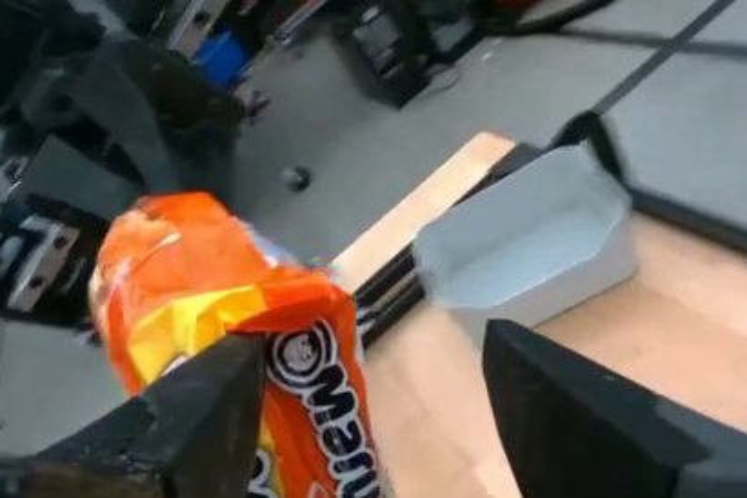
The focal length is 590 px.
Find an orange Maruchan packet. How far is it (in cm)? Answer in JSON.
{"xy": [189, 286], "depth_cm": 11.5}
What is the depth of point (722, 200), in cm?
155.5
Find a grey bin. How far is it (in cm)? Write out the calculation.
Pixel: (524, 249)
Opposite edges: (498, 184), (561, 311)
Size in the image = √((561 - 498)² + (311 - 184)²) = 142 px
Real size ≈ 15.1 cm
Depth = focal length × real size / size in the image = 590 × 15.1 / 142 = 62.7 cm
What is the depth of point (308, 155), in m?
3.13
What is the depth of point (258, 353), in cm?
9.4
